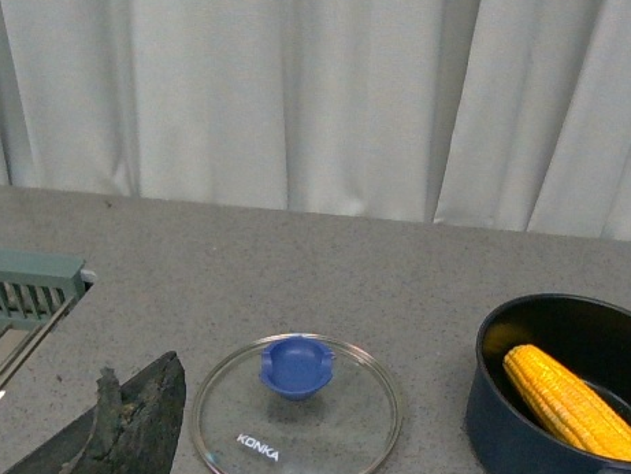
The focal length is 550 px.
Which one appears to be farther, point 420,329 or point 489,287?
point 489,287

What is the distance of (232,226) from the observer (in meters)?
0.709

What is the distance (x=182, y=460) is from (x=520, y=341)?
29.2cm

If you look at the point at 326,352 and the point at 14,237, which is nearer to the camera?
the point at 326,352

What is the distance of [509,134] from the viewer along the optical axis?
2.146 feet

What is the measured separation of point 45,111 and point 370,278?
467mm

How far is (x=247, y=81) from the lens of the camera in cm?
66.8

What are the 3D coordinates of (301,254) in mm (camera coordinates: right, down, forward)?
(-15, 21, 655)

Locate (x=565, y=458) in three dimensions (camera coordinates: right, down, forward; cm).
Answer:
(15.7, 13.8, 32.1)

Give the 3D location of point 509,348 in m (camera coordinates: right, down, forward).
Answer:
(0.167, 0.096, 0.454)

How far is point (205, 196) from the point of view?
76.1cm

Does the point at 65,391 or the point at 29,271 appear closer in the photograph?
the point at 65,391

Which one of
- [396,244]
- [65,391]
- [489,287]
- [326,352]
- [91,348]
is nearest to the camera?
[326,352]

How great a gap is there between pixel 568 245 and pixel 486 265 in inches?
5.27

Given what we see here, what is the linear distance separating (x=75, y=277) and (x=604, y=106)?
622 millimetres

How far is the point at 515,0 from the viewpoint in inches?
22.38

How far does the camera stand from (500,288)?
60.4 centimetres

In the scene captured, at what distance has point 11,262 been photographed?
633mm

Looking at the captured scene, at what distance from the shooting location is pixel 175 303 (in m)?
0.574

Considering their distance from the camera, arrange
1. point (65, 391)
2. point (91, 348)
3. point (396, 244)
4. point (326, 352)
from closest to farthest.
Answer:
point (326, 352), point (65, 391), point (91, 348), point (396, 244)

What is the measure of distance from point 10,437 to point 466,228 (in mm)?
551

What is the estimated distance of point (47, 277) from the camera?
0.618m

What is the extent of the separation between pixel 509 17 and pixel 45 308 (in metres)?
0.606
